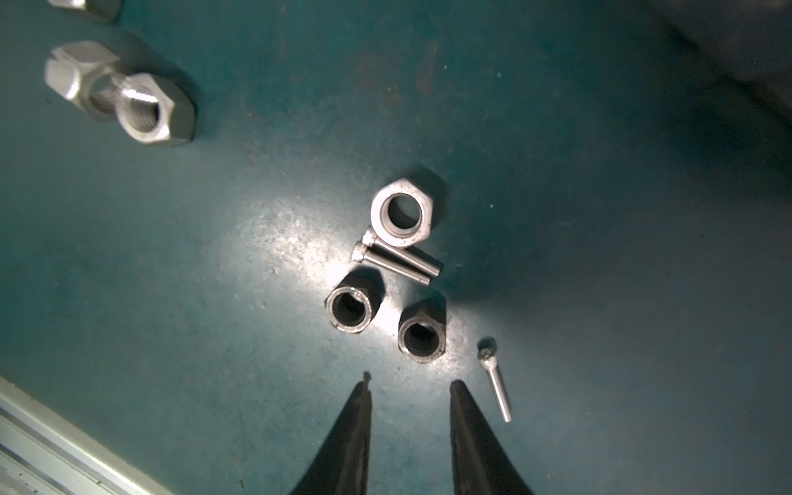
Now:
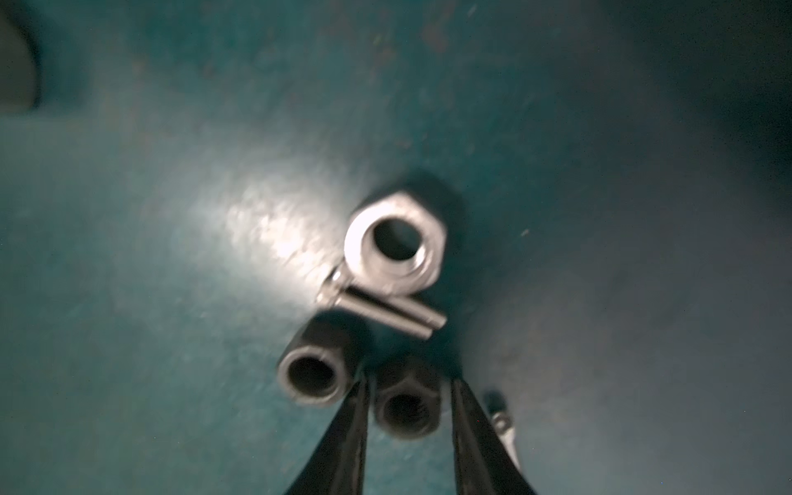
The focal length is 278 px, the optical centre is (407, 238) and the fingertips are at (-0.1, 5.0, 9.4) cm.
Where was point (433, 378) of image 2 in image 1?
[439, 315]
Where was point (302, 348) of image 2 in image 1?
[342, 287]
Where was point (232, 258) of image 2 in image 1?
[297, 232]
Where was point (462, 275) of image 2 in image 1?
[450, 238]
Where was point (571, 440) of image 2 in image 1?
[544, 364]
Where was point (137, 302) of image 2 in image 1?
[234, 264]
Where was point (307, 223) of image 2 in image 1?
[345, 206]
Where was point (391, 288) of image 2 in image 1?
[400, 243]
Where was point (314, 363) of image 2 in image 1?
[349, 301]
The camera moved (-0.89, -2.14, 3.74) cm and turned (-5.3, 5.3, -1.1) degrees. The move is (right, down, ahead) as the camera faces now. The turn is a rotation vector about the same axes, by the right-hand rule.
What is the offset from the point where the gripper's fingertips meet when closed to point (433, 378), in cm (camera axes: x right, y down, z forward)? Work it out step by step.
Same point in image 1: (439, 315)
Lens distortion: small
Without the rotation = (439, 315) rotated by (5.3, -5.3, 1.1) degrees = (412, 288)
Shift in y = 288 - 378 = -90 px
Pixels from centre = 288 - 238 = 50 px
Depth = (focal length * move down - pixels from centre * move ahead) / shift = (278 * (-2.14) - 50 * 3.74) / (-90) = (-594.92 - 187) / (-90) = -781.92 / (-90) = 8.7 cm
Right of the camera: about 0.8 cm
Down from the camera: about 4.1 cm
Offset = (right, down, depth) - fingertips = (0.8, 4.1, 8.7) - (-0.1, 5.0, 9.4) = (0.9, -0.9, -0.7) cm
Would the fingertips close on that exact spot? maybe
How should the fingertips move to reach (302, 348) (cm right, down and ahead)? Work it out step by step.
Same point in image 1: (342, 287)
Lens distortion: small
Without the rotation = (342, 287) rotated by (5.3, -5.3, 1.1) degrees = (314, 260)
Shift in y = 260 - 348 = -88 px
Pixels from centre = 260 - 238 = 22 px
Depth = (focal length * move down - pixels from centre * move ahead) / shift = (278 * (-2.14) - 22 * 3.74) / (-88) = (-594.92 - 82.28) / (-88) = -677.2 / (-88) = 7.7 cm
Right of the camera = (x - centre x) * depth / focal length = (302 - 407) * 7.7 / 278 = -2.9 cm
Down from the camera = (y - centre y) * depth / focal length = (348 - 238) * 7.7 / 278 = 3.0 cm
Offset = (right, down, depth) - fingertips = (-2.9, 3.0, 7.7) - (-0.1, 5.0, 9.4) = (-2.8, -2.0, -1.7) cm
Would the fingertips close on that exact spot? no
